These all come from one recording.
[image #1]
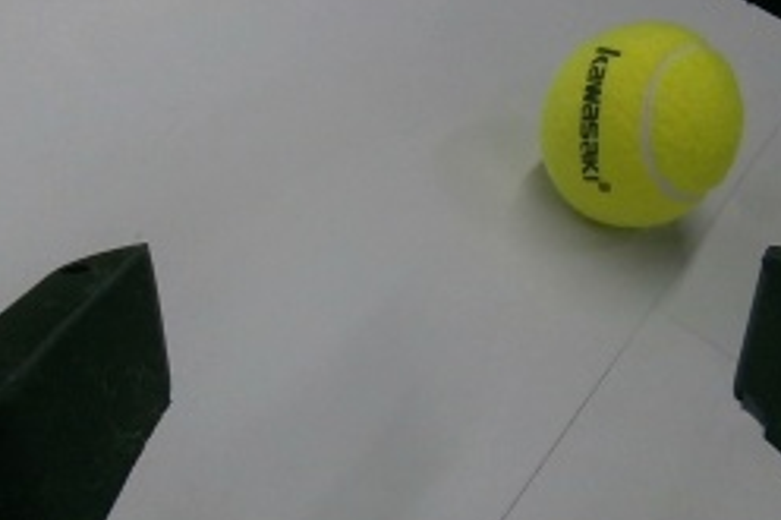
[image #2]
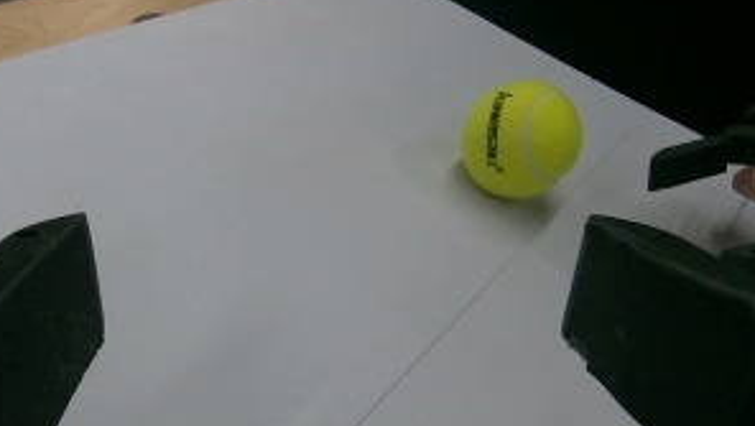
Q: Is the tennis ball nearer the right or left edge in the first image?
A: right
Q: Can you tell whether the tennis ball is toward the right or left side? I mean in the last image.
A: right
